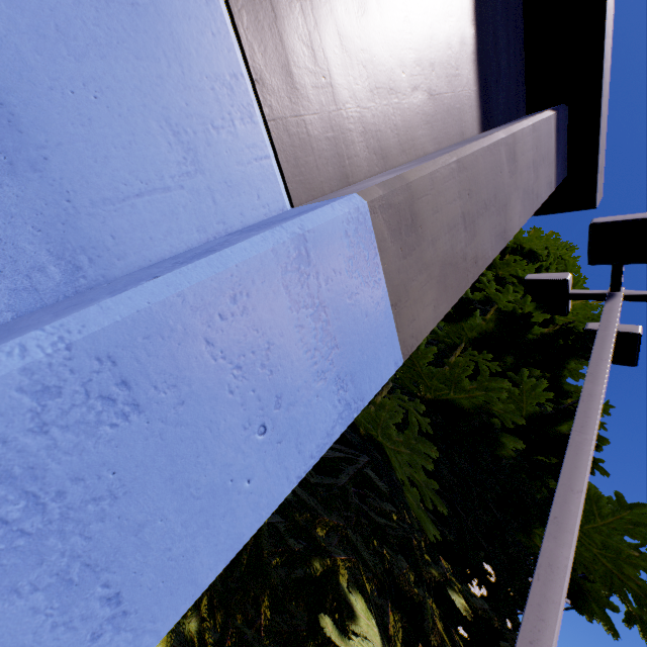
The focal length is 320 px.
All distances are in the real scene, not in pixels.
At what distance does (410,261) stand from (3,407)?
171 centimetres

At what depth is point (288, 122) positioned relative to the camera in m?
1.75

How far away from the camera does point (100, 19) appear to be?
113cm

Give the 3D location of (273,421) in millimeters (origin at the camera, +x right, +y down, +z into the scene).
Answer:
(-186, 363, 1204)

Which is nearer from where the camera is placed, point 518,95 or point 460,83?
point 460,83

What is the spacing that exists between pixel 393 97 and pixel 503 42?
2806 millimetres

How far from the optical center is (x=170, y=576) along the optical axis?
0.97 metres

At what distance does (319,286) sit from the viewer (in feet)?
4.33

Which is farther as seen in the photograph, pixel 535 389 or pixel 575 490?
pixel 535 389

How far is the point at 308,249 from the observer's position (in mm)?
1257

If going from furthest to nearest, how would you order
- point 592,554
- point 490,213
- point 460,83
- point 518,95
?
1. point 518,95
2. point 592,554
3. point 460,83
4. point 490,213

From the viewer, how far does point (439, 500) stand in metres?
2.44

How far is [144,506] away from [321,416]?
0.71m

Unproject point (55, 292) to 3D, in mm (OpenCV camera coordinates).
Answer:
(-920, -106, 1109)

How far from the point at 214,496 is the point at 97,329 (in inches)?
25.4

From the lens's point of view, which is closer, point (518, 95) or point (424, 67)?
point (424, 67)

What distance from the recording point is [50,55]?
3.44 feet

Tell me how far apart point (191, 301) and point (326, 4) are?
6.67ft

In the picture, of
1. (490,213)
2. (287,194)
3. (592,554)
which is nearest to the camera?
(287,194)

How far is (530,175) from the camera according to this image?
3.40m

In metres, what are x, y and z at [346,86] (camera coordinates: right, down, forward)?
(0.14, -1.49, 2.04)

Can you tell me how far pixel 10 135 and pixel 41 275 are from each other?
0.43 meters

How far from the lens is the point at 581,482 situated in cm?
272
